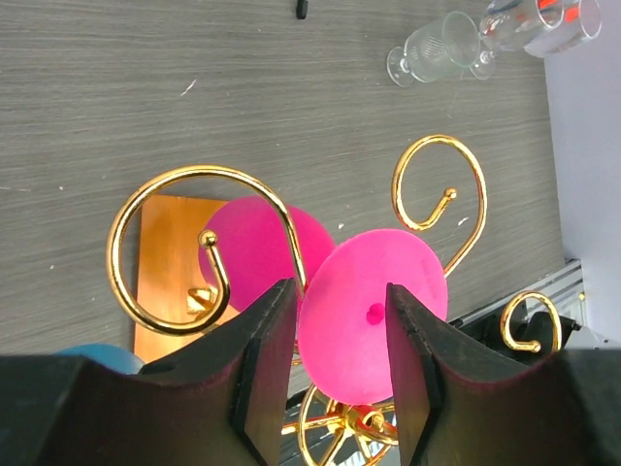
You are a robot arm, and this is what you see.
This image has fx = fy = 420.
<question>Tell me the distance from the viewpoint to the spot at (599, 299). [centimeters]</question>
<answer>80.3</answer>
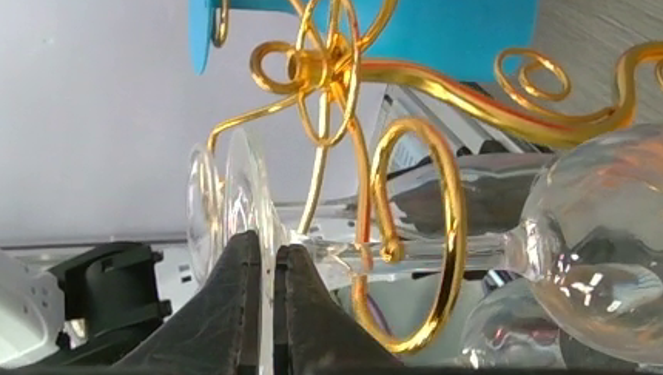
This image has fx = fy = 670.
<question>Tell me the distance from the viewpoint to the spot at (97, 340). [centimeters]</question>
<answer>49.0</answer>
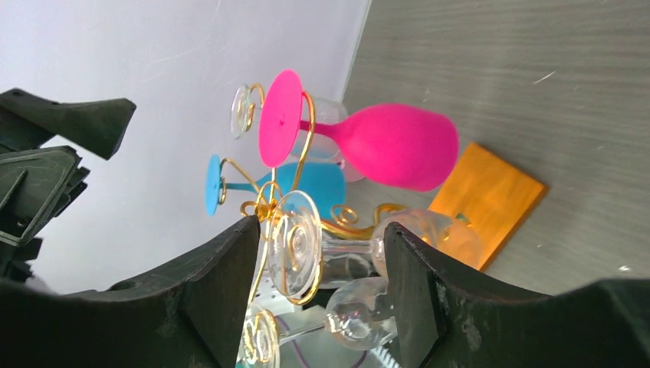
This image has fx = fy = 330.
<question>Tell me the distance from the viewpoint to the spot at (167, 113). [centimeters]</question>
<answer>66.9</answer>
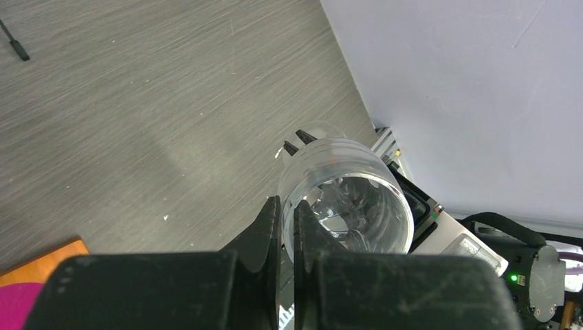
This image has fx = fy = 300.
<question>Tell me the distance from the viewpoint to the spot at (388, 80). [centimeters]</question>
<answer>69.2</answer>
